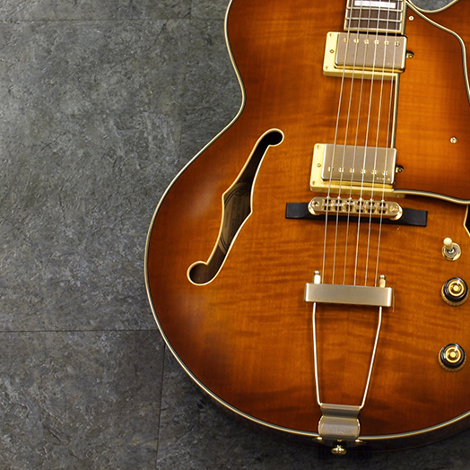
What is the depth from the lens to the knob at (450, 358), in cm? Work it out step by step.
Opposite edges: (452, 343), (452, 370)
Actual size parallel to the image plane: about 2.5 cm
Apparent size = 370 - 343 = 27 px
Focal length: about 1700 px
Distance from the camera = focal length * actual size / apparent size = 1700 * 2.5 / 27 = 157.4 cm
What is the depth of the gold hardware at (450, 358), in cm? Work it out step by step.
Opposite edges: (452, 343), (452, 370)
Actual size parallel to the image plane: about 2.5 cm
Apparent size = 370 - 343 = 27 px
Distance from the camera = focal length * actual size / apparent size = 1700 * 2.5 / 27 = 157.4 cm
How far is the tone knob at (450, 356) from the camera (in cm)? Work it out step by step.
Opposite edges: (452, 343), (452, 370)
Actual size parallel to the image plane: about 2.5 cm
Apparent size = 370 - 343 = 27 px
Distance from the camera = focal length * actual size / apparent size = 1700 * 2.5 / 27 = 157.4 cm
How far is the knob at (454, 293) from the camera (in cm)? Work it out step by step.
Opposite edges: (455, 277), (455, 306)
Actual size parallel to the image plane: about 2.7 cm
Apparent size = 306 - 277 = 29 px
Distance from the camera = focal length * actual size / apparent size = 1700 * 2.7 / 29 = 158.3 cm
